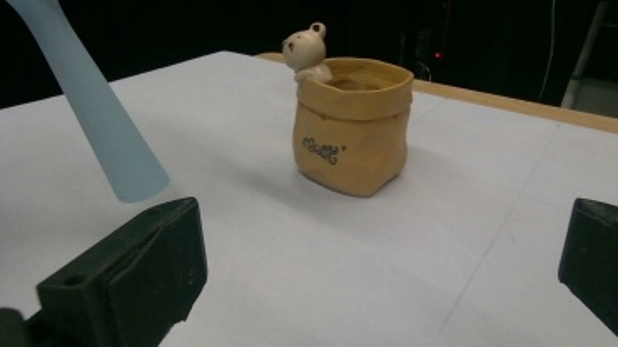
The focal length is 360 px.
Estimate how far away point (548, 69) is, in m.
1.419
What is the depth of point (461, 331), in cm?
16.8
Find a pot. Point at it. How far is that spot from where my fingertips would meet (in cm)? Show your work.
Where the fingertips would meet: at (380, 221), depth: about 11.2 cm
Pot: at (353, 125), depth: about 22.5 cm
Ahead = object depth - fingertip depth = 22.5 - 11.2 = 11.3 cm
Right of the fingertips: about -0.8 cm
Down from the fingertips: about -5.2 cm
Distance = sqrt(ahead^2 + right^2 + down^2) = sqrt(11.3^2 + (-0.8)^2 + (-5.2)^2) = 12.5 cm
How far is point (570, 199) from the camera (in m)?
0.252
